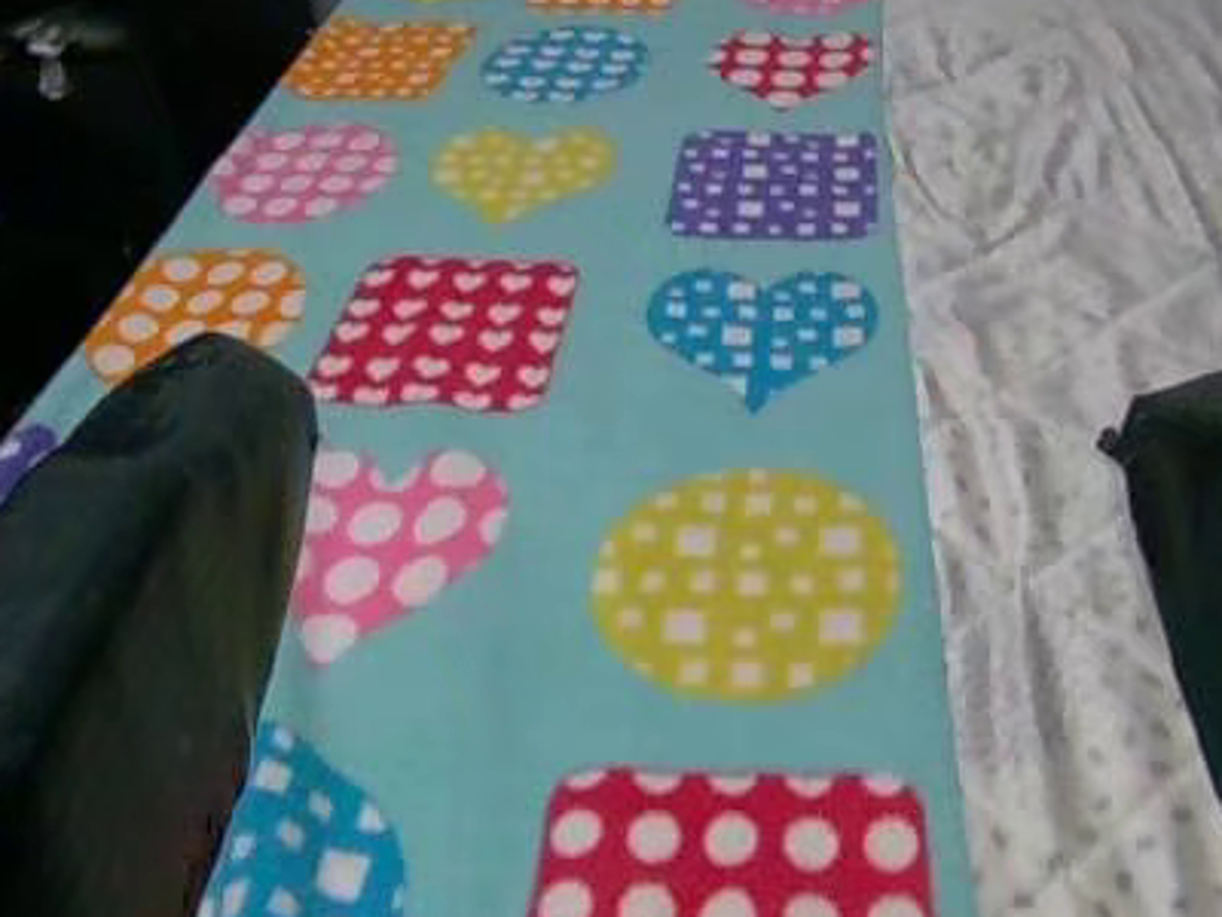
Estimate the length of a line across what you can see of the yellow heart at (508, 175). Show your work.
True size ~ 11.9 cm
Edge pixels: (435, 175), (606, 175)
Size in pixels = 606 - 435 = 171 px
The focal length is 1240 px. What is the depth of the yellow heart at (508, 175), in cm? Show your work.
Distance = focal length * true size / size in pixels = 1240 * 11.9 / 171 = 86.3 cm
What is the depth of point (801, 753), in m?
0.477
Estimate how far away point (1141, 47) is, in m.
0.968
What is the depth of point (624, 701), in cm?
50.2
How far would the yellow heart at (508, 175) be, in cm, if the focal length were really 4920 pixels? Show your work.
Distance = focal length * true size / size in pixels = 4920 * 11.9 / 171 = 342.4 cm
